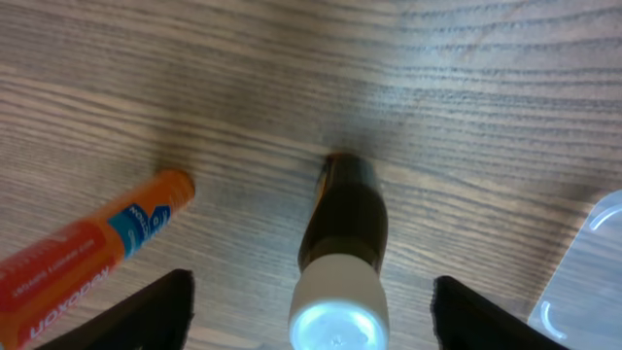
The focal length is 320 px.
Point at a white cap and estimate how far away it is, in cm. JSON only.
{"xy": [337, 311], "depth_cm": 8.3}
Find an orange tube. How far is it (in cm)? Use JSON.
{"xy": [51, 273], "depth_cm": 10.8}
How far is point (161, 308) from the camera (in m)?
0.077
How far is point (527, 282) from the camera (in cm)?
19.8
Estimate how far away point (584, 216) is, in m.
0.181
